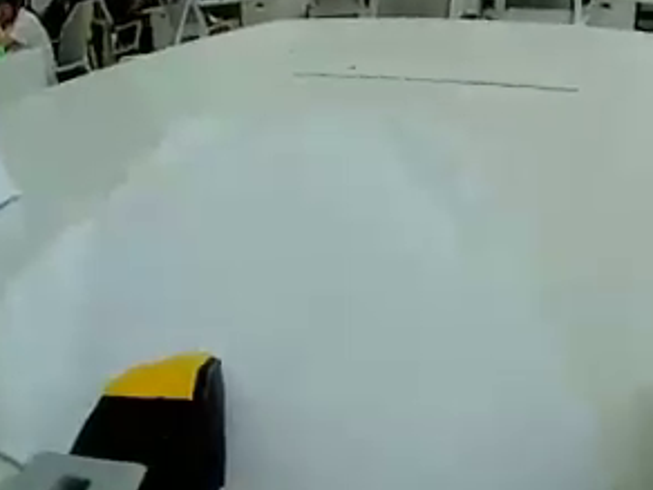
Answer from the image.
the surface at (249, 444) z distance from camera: 4.6in
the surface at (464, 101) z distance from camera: 13.7in
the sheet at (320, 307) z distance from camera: 6.3in
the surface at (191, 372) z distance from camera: 4.4in
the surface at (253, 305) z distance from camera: 6.5in
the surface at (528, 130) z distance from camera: 11.1in
